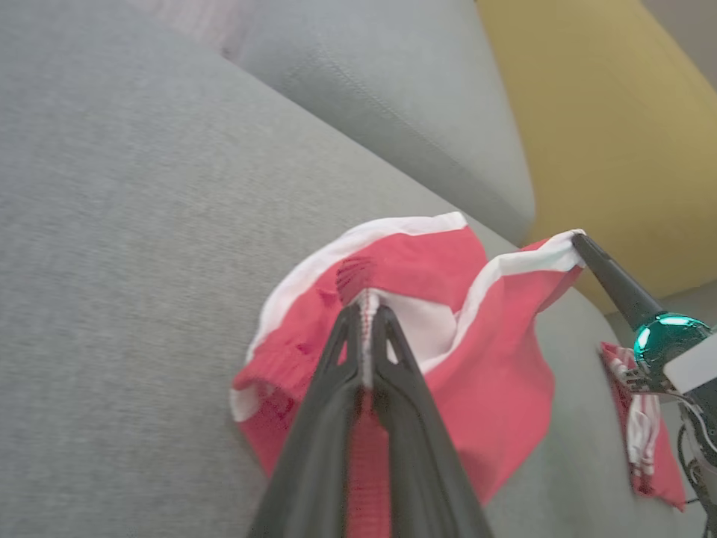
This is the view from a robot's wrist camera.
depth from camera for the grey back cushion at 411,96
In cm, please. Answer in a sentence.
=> The range from the camera to the grey back cushion at 411,96 is 52.7 cm.
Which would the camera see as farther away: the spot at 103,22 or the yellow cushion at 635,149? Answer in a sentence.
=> For the spot at 103,22 versus the yellow cushion at 635,149, the deeper object is the yellow cushion at 635,149.
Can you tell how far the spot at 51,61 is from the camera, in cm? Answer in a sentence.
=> The estimated depth of the spot at 51,61 from the camera is 18.7 cm.
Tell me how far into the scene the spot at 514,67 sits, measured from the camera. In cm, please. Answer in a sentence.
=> The distance from the camera to the spot at 514,67 is 100.4 cm.
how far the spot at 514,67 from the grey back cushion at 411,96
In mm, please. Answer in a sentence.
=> From the spot at 514,67 to the grey back cushion at 411,96 it is 669 mm.
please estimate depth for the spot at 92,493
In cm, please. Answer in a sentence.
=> In this image, the depth of the spot at 92,493 is roughly 12.3 cm.
